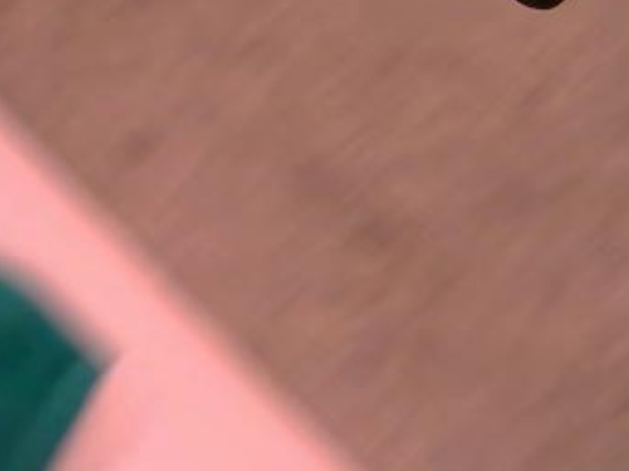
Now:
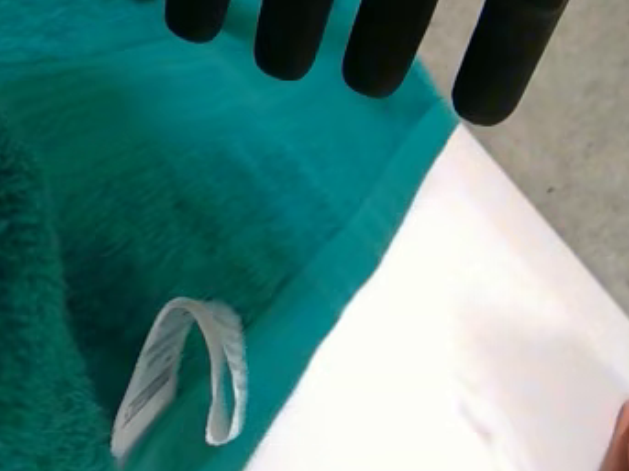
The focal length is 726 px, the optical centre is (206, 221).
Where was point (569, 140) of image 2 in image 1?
[269, 300]
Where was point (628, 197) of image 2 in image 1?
[324, 350]
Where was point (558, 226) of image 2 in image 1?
[270, 379]
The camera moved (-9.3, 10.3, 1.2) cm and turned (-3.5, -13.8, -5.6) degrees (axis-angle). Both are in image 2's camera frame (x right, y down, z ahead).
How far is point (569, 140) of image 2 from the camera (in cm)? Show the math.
Match in image 1: (269, 300)
Lens distortion: small
With the camera's turn undone = (269, 300) rotated by (3.5, 13.8, 5.6) degrees = (445, 273)
Parallax in y = 273 - 140 = 133 px
Pixels from centre = 273 - 221 = 52 px
Depth = (focal length * move down - pixels from centre * move ahead) / parallax = (726 * 10.3 - 52 * 1.2) / 133 = (7477.8 - 62.4) / 133 = 7415.4 / 133 = 55.8 cm
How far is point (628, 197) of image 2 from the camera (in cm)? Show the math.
Match in image 1: (324, 350)
Lens distortion: small
With the camera's turn undone = (324, 350) rotated by (3.5, 13.8, 5.6) degrees = (500, 332)
Parallax in y = 332 - 197 = 135 px
Pixels from centre = 332 - 221 = 111 px
Depth = (focal length * move down - pixels from centre * move ahead) / parallax = (726 * 10.3 - 111 * 1.2) / 135 = (7477.8 - 133.2) / 135 = 7344.6 / 135 = 54.4 cm
